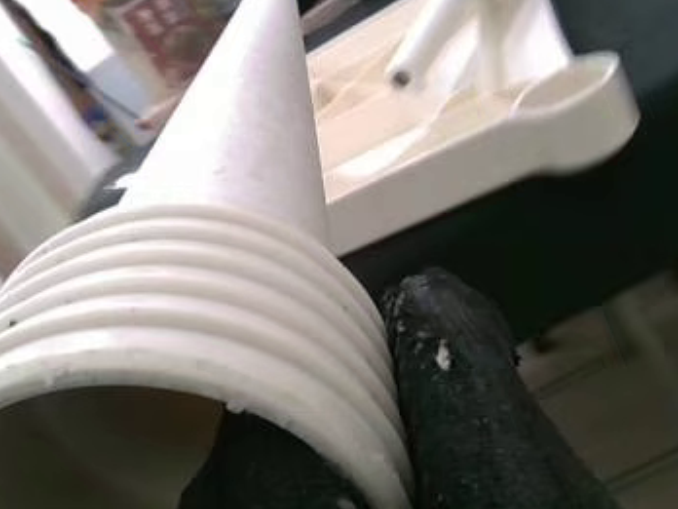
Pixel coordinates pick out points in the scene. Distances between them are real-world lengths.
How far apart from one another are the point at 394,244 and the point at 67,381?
346mm

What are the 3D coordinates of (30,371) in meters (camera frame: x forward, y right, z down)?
(0.060, -0.024, 0.009)

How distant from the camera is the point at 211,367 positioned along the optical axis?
2.37 inches

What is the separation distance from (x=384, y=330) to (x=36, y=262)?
0.120 feet

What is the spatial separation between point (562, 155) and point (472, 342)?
0.310 meters

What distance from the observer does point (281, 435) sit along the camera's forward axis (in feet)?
0.204

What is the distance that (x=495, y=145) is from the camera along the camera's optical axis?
36.9cm

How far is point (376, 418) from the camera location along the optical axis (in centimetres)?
6.8

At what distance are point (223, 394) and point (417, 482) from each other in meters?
0.019

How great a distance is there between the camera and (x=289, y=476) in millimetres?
61

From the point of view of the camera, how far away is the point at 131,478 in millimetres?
102

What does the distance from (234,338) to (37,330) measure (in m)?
0.016

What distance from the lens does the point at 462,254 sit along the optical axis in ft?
1.319

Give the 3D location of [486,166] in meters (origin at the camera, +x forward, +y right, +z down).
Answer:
(0.376, 0.069, -0.041)

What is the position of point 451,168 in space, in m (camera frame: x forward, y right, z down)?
(0.378, 0.052, -0.041)

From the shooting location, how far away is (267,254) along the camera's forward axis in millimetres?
76

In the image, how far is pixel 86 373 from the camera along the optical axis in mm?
60
